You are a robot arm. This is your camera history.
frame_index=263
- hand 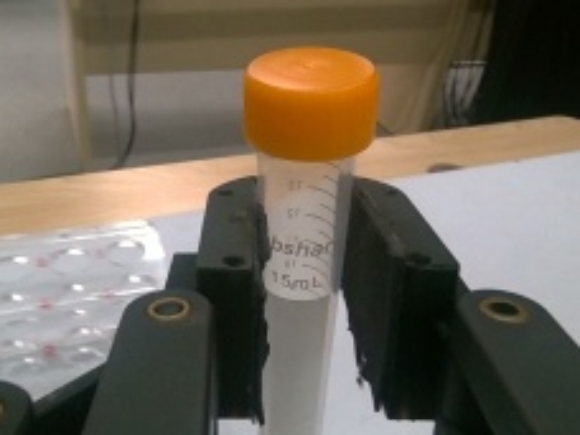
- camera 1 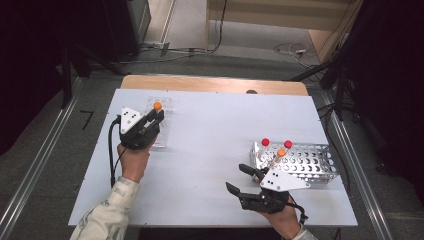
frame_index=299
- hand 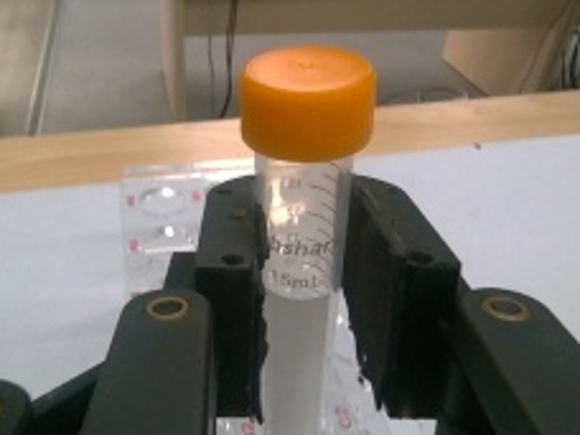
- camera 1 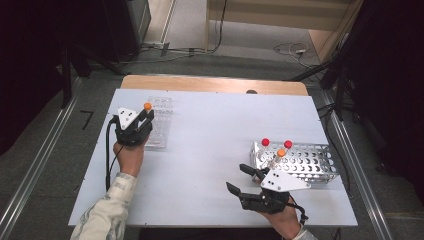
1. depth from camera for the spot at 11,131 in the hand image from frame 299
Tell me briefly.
Maybe 163.9 cm.
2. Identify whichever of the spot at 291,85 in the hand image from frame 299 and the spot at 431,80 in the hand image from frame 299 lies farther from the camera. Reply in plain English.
The spot at 431,80 in the hand image from frame 299, by depth.
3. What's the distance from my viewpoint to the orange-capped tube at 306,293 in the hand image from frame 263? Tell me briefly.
9.3 cm, roughly.
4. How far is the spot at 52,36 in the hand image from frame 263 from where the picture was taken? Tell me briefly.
Maybe 262.8 cm.
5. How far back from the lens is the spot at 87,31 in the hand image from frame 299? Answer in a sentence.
Its depth is about 233.3 cm.
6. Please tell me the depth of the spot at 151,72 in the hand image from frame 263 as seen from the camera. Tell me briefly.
Close to 149.1 cm.
